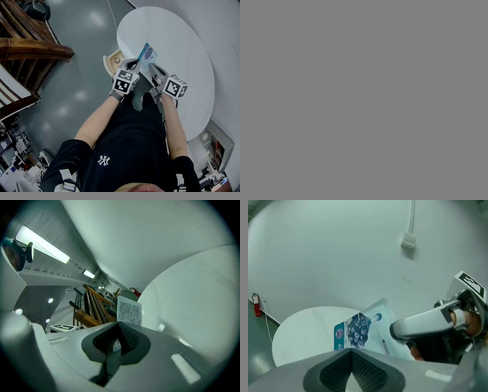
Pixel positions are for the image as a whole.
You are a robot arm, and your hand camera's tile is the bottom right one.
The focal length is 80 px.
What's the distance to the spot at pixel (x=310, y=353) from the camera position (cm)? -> 18.4 cm
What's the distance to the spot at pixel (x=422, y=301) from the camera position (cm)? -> 59.8 cm
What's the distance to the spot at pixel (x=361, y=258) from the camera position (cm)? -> 56.9 cm
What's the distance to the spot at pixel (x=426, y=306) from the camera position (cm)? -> 60.3 cm
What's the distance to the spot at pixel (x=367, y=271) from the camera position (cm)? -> 58.4 cm
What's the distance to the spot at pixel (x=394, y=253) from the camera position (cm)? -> 54.9 cm
